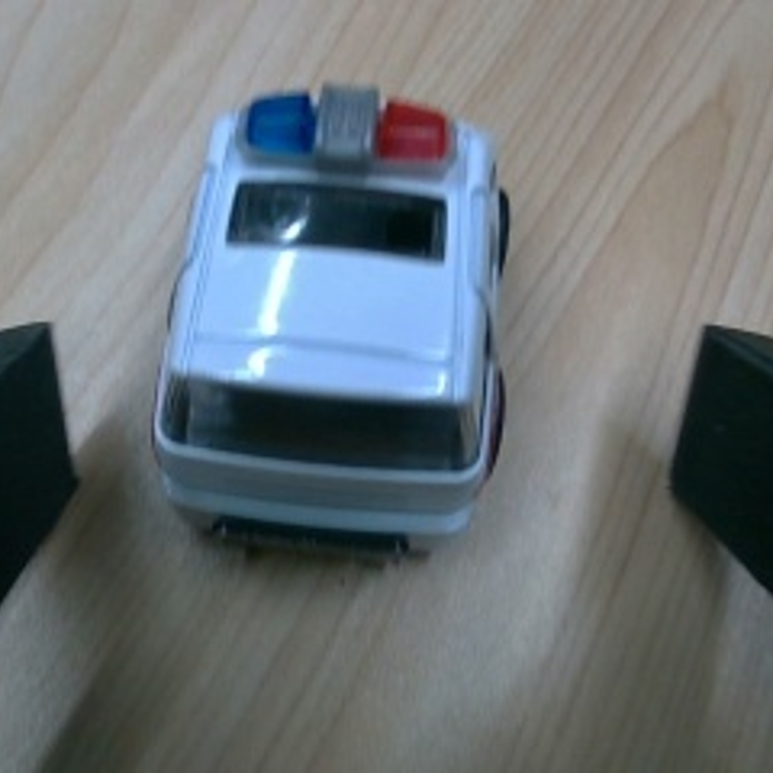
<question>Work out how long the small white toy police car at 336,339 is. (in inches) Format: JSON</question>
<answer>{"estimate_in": 2.4}</answer>
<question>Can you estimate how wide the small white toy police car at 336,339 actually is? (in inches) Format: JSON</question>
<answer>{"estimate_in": 1.5}</answer>
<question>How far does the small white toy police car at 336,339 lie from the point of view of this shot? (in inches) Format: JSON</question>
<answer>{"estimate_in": 3.2}</answer>
